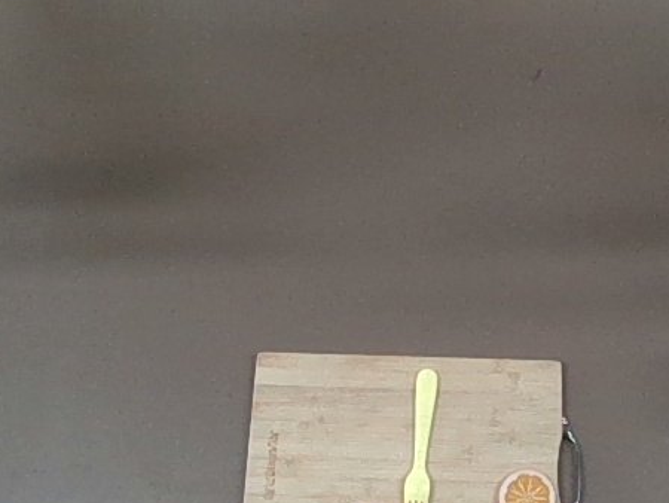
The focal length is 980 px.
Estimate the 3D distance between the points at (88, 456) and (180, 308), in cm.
18.2
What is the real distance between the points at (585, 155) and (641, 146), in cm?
6.8
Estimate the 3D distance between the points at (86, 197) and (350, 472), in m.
0.450
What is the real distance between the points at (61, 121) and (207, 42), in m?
0.200
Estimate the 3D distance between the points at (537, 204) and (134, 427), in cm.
51.2
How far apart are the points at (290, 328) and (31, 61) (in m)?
0.479
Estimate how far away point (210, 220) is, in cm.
113.7
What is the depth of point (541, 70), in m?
1.201
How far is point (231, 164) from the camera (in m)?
1.163
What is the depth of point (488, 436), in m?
1.028
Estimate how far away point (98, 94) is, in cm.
119.7
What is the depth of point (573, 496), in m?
1.016
